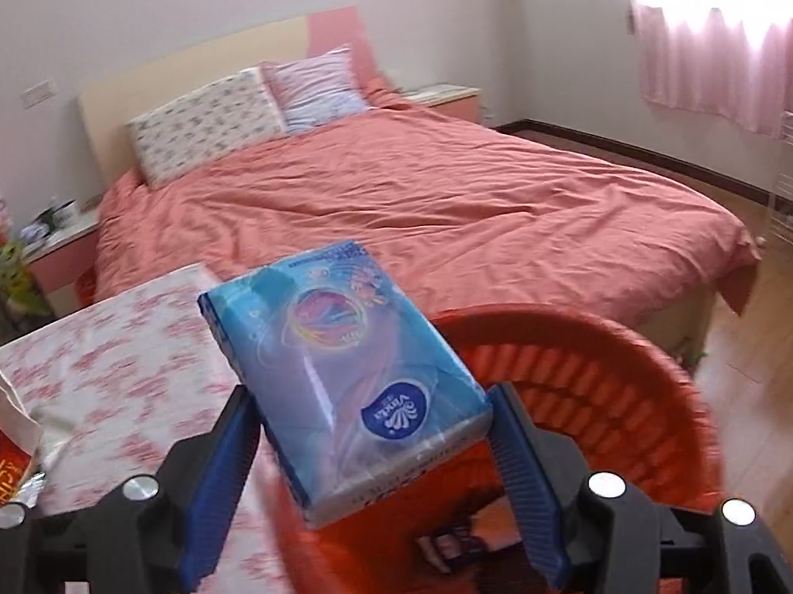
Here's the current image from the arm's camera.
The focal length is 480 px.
Query: x, y, z in centimeters of the blue tissue pack relative to the camera (x right, y down, z forward)?
Result: (-0.3, 2.6, 10.8)
